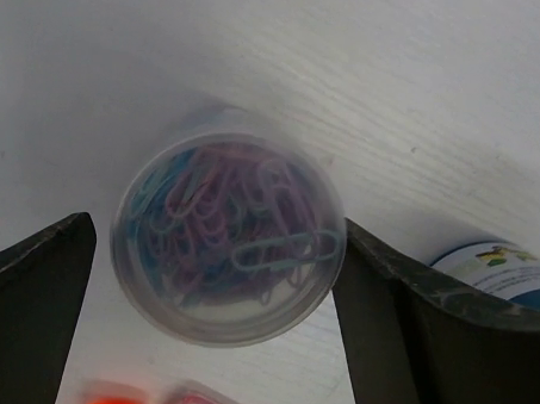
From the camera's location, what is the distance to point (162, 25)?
148 mm

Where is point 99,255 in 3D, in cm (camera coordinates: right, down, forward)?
(-6.3, 2.0, 16.8)

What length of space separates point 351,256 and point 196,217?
0.134 ft

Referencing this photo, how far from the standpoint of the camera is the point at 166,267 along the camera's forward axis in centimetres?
12.3

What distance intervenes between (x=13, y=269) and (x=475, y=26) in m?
0.16

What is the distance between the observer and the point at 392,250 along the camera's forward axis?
0.11m

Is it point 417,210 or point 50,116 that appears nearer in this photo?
point 50,116

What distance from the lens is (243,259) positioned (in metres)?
0.12

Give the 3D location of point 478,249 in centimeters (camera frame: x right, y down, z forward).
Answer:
(7.7, 1.7, 18.2)

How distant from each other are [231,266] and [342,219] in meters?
0.04

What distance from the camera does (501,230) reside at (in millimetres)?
189

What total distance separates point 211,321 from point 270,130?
7.0 centimetres

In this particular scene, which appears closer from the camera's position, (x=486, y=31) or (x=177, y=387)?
(x=486, y=31)

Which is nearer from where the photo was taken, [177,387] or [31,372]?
[31,372]

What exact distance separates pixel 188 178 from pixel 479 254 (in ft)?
0.39

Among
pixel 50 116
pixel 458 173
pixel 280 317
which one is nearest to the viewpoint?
pixel 280 317

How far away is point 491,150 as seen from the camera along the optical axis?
178 mm

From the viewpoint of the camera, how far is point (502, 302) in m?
0.09

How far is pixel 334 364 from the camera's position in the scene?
0.645ft

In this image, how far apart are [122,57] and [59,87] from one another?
0.93 inches

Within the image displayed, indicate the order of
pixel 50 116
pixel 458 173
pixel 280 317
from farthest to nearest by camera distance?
1. pixel 458 173
2. pixel 50 116
3. pixel 280 317

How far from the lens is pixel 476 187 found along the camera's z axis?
18.2 centimetres

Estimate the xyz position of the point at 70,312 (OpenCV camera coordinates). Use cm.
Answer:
(-5.5, 3.1, 12.6)
